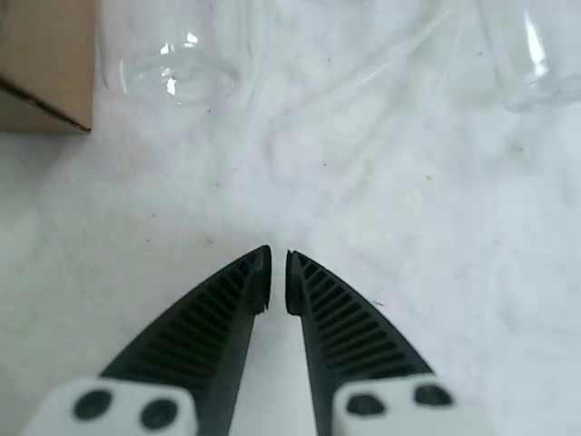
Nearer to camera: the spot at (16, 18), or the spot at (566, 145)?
the spot at (16, 18)
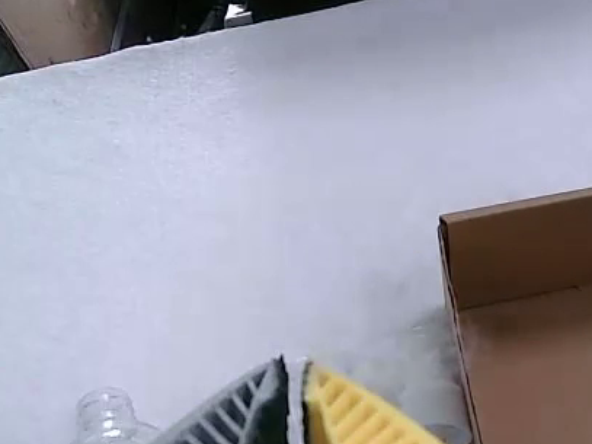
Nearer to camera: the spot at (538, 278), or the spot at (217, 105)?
the spot at (538, 278)
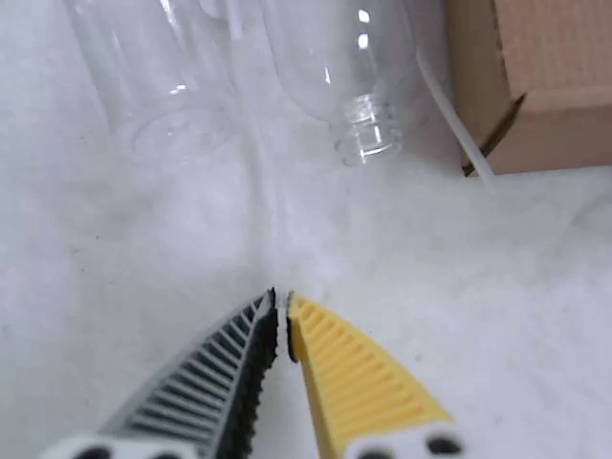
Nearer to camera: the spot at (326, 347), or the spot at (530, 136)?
the spot at (326, 347)
